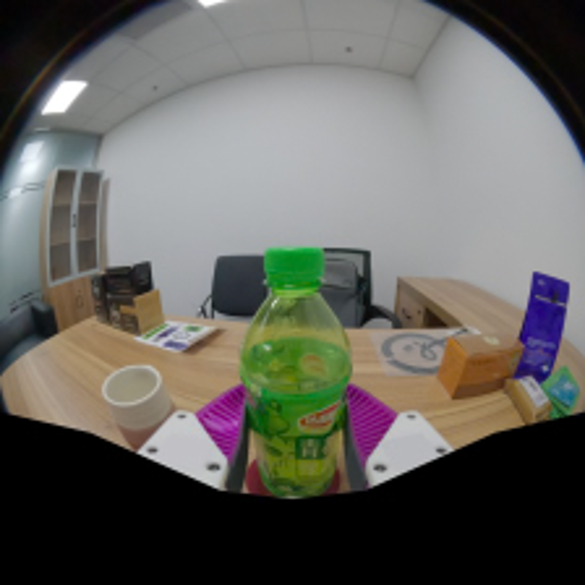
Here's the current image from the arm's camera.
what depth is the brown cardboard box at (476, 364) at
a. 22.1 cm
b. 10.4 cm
a

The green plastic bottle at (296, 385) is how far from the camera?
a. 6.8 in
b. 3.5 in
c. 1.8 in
b

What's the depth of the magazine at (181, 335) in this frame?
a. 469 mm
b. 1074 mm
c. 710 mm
a

